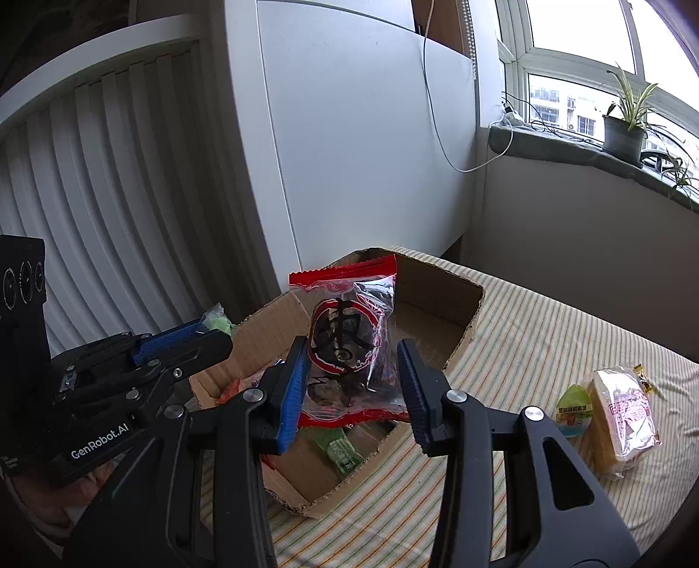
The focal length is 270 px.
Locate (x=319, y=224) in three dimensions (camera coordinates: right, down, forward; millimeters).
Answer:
(-38, -64, 329)

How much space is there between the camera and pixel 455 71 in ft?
1.445

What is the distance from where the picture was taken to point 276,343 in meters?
0.275

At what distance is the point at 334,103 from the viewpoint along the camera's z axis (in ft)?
0.900

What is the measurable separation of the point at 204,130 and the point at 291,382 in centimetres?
32.6

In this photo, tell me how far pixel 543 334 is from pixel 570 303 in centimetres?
55.4

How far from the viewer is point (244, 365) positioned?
0.249 meters

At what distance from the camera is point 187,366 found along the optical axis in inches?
4.40

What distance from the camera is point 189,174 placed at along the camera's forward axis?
292 millimetres

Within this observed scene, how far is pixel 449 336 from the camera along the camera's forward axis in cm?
27.7

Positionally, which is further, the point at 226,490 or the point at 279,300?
the point at 279,300

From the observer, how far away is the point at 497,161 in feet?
1.994

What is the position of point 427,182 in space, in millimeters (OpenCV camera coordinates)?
(151, -184, 494)

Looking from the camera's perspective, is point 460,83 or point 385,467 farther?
point 460,83

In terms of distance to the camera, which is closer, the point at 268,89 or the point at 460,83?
the point at 268,89

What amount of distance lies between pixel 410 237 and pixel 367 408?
1.478ft

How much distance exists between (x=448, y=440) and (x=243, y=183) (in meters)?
0.265
